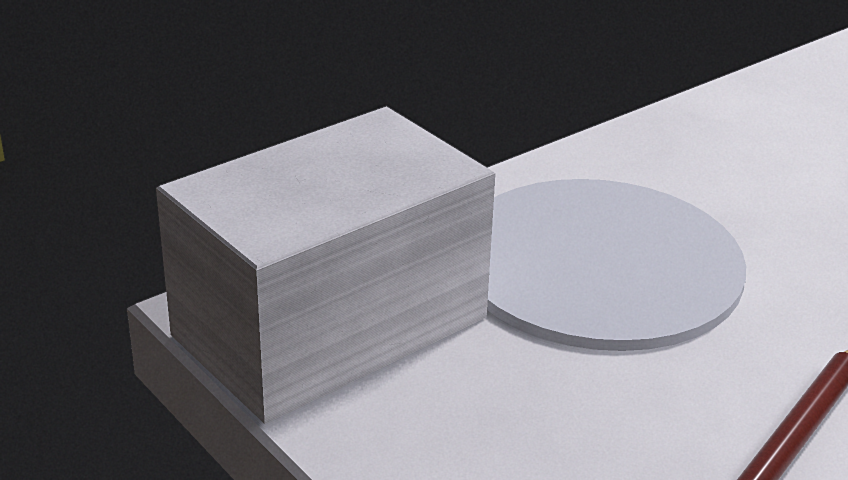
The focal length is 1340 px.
- Would you say the coaster located at [610, 265] sits under 80 cm away from the camera?
- Yes
- Of pixel [276, 130] and the block located at [325, 257], which is a longer way from the camera?
- Pixel [276, 130]
- For this image, is the camera closer to pixel [67, 302] or not, when compared with pixel [650, 424]?
- No
- What's the distance from my viewpoint to pixel [379, 211]?
- About 36.0 cm
- Distance from camera to pixel [259, 195]: does it exceed 47 cm?
- No
- For this image, determine the depth of pixel [124, 22].
- About 260.1 cm
- Camera distance of pixel [567, 406]?
- About 37.5 cm
